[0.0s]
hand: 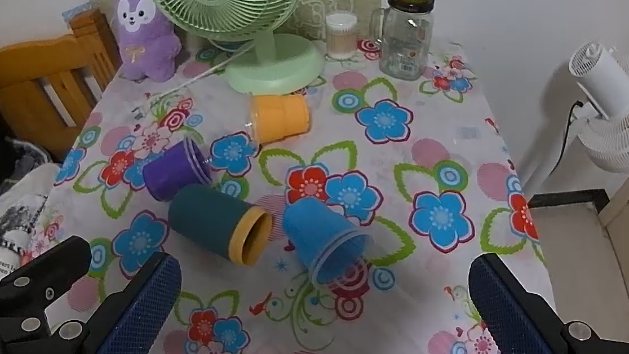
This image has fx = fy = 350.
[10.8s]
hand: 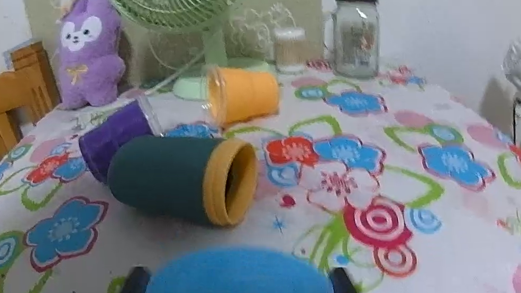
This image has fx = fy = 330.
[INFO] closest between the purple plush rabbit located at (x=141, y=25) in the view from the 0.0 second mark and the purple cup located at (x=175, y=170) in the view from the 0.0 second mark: the purple cup
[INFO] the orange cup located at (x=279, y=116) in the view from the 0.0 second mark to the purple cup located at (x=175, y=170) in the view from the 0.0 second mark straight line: 151 millimeters
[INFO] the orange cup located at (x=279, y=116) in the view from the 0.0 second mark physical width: 81 millimeters
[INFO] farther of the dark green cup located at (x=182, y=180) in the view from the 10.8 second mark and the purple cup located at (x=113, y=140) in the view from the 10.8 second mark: the purple cup
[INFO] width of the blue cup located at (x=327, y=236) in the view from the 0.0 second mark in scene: 61 millimeters
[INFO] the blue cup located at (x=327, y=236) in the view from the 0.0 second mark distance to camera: 315 millimeters
